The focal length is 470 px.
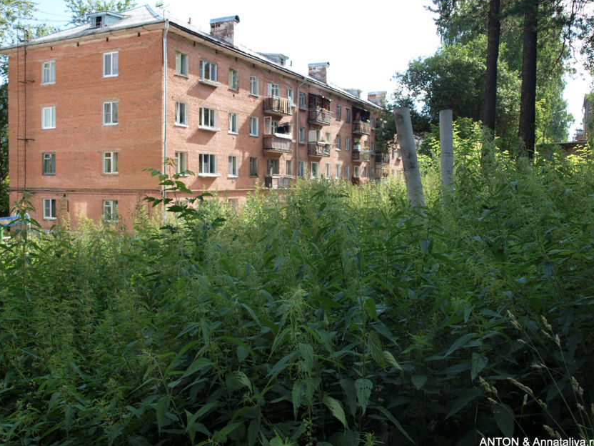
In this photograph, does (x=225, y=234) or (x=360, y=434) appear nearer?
(x=360, y=434)

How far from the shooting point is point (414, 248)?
261cm

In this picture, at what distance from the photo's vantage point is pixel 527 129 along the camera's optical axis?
13823 mm

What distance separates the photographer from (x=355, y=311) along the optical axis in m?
2.01

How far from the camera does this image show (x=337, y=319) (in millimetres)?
2252

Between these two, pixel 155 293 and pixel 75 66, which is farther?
pixel 75 66

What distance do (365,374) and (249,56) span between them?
31.9m

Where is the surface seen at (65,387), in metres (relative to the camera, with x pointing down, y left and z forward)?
(0.76, 1.07, 2.15)

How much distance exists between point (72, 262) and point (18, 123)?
3164cm

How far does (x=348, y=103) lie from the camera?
50140 mm

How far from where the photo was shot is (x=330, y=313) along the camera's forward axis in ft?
7.32

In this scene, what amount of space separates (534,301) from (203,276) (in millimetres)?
1486

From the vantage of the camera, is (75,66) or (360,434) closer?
(360,434)

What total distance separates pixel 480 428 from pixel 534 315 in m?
0.54

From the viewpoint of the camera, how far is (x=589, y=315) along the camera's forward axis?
205cm

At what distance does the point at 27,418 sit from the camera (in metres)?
2.19

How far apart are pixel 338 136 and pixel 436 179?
4277 centimetres

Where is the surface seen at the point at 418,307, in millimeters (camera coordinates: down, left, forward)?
(435, -626, 2423)

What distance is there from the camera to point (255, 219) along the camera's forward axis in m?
5.07

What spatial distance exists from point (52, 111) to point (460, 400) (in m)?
32.5

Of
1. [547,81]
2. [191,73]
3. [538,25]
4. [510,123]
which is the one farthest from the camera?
[510,123]

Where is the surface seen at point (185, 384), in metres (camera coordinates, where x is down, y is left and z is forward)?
(0.76, 0.53, 2.22)

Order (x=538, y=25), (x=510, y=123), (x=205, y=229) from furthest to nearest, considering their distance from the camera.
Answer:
(x=510, y=123), (x=538, y=25), (x=205, y=229)
